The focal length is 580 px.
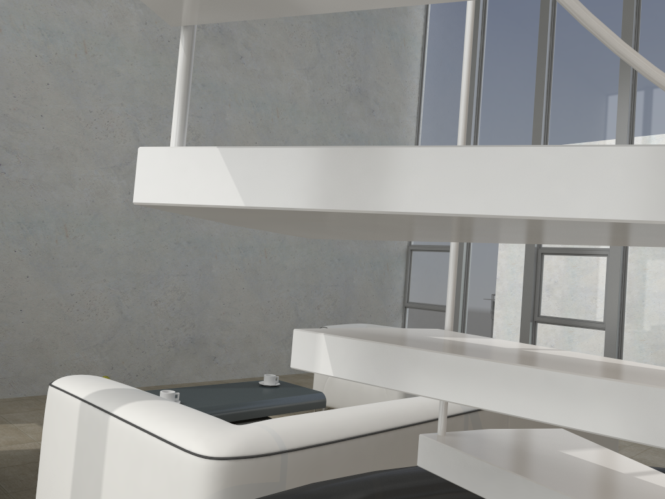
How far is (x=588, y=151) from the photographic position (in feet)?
1.47

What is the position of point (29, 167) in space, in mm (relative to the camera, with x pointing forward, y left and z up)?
(4390, 2309, 626)

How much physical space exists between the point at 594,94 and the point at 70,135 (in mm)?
5287

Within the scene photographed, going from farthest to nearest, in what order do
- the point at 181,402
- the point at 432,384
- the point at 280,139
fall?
the point at 280,139
the point at 181,402
the point at 432,384

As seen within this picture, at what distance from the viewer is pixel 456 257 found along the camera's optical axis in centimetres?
111

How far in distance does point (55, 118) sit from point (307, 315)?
3.26 metres

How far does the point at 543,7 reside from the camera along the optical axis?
6666 millimetres

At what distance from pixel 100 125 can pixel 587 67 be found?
5.09 metres

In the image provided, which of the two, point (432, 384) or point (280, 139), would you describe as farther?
point (280, 139)

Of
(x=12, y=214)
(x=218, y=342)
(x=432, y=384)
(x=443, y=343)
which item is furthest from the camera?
(x=218, y=342)

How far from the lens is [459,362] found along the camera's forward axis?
2.31 feet

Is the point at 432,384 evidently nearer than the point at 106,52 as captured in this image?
Yes

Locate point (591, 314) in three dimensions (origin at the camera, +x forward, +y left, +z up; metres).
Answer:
(6.09, -2.74, -0.68)

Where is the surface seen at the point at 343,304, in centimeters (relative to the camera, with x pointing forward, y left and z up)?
(692, -13, -66)

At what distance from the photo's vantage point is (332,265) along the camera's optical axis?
677 centimetres

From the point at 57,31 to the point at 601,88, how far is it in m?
5.35

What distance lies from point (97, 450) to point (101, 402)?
0.41ft

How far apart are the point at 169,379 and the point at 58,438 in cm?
366

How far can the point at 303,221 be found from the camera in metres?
0.63

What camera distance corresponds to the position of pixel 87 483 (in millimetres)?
1568

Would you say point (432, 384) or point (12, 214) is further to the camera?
point (12, 214)

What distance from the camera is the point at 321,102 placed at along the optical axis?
21.6ft

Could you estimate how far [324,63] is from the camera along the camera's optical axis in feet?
21.7
